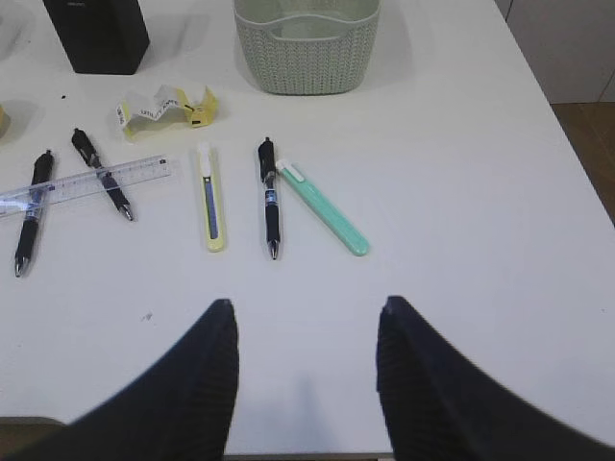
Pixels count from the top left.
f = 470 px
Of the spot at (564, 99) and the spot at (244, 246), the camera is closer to the spot at (244, 246).
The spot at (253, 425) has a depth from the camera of 31 cm.
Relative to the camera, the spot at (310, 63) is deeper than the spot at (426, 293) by 12 cm.
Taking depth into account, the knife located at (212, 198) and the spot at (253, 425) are 20 cm apart.
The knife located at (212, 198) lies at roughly 43 cm from the camera.
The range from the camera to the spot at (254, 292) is 37 cm.
